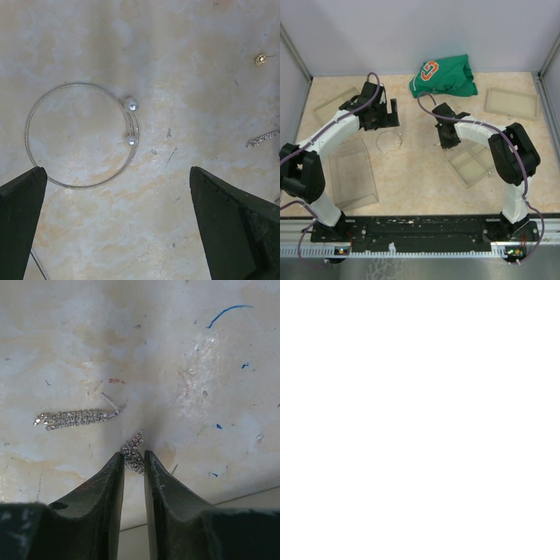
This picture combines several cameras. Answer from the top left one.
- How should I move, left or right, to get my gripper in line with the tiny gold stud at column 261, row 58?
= right
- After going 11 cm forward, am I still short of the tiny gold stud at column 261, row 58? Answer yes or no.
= Yes.
